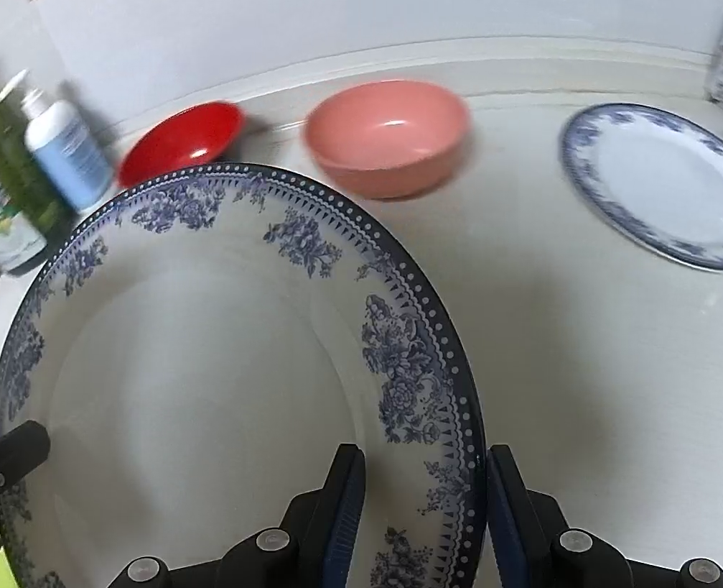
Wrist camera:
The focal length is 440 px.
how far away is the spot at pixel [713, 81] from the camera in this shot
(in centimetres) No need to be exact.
35 cm
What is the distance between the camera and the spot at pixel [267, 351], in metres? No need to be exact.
0.14 m
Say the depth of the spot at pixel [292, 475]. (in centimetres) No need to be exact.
13 cm
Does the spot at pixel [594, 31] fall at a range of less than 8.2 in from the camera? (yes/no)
No
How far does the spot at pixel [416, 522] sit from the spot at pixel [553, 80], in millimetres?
431 mm
